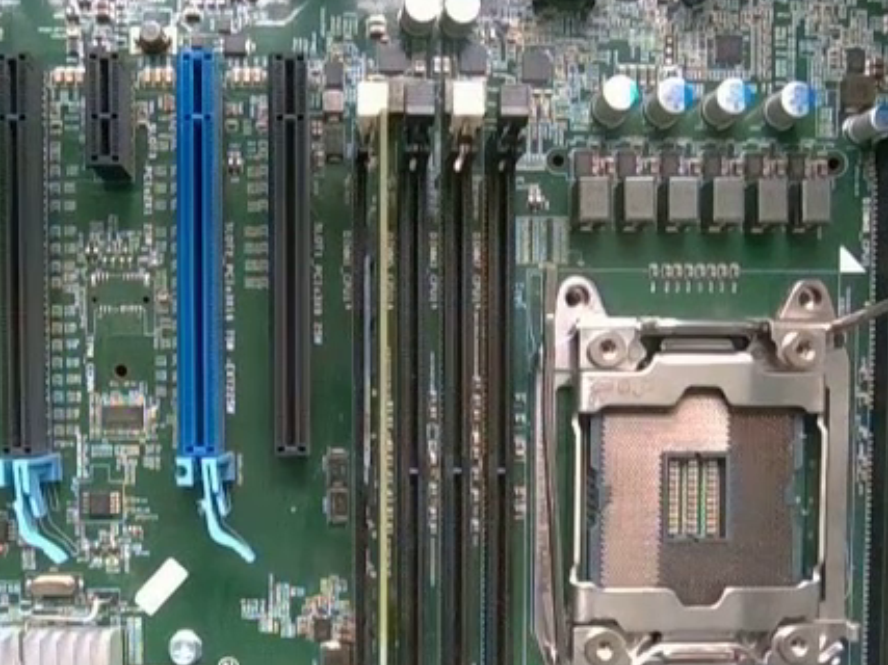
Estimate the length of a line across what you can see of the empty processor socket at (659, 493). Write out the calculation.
Real size ≈ 7.6 cm
Edge pixels: (537, 495), (849, 490)
Size in the image = sqrt((849 - 537)^2 + (495 - 490)^2) = 312 px
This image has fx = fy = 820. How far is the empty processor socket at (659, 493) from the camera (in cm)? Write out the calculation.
Depth = focal length * real size / size in the image = 820 * 7.6 / 312 = 20.0 cm
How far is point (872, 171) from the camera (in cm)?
19.4
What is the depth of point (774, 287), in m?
0.194
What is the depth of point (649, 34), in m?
0.191
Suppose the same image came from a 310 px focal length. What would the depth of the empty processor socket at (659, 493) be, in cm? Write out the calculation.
Depth = focal length * real size / size in the image = 310 * 7.6 / 312 = 7.6 cm
